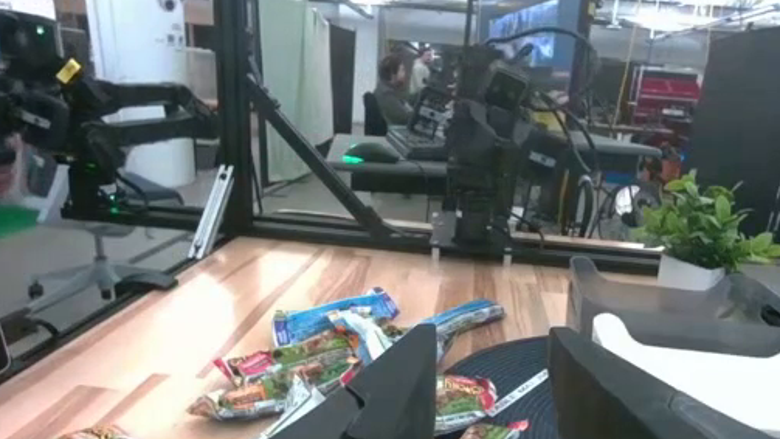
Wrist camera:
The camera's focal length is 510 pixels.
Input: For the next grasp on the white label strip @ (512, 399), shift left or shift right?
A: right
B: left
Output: A
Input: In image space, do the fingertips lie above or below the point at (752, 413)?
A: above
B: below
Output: A
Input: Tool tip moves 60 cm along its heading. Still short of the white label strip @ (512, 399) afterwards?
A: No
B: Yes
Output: A
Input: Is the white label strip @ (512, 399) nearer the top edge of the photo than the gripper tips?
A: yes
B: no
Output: B
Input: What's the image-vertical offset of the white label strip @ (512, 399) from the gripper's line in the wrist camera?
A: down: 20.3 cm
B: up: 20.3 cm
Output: A
